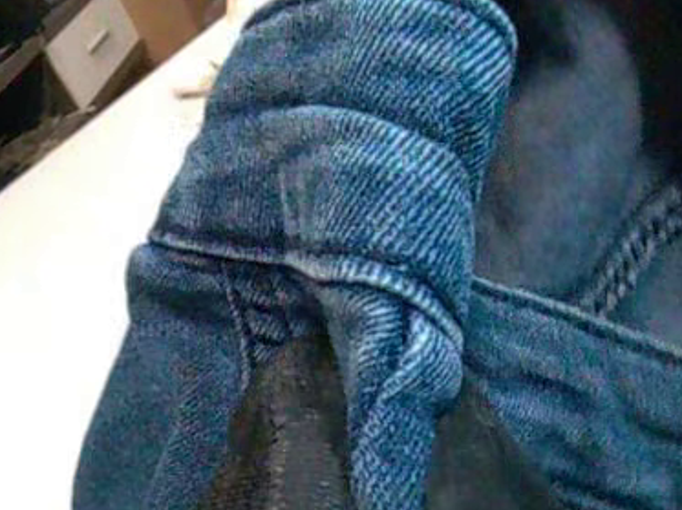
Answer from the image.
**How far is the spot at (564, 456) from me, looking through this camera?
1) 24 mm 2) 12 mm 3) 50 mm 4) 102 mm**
4

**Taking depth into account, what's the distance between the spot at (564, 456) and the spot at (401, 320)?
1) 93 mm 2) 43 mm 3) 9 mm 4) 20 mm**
2

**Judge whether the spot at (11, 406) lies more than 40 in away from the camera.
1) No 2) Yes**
1

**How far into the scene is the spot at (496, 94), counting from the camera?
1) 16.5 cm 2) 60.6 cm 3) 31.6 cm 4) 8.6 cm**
4

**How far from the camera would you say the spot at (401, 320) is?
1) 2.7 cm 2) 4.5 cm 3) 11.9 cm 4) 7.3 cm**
4

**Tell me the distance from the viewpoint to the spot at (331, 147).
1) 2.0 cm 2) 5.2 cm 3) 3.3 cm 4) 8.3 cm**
4

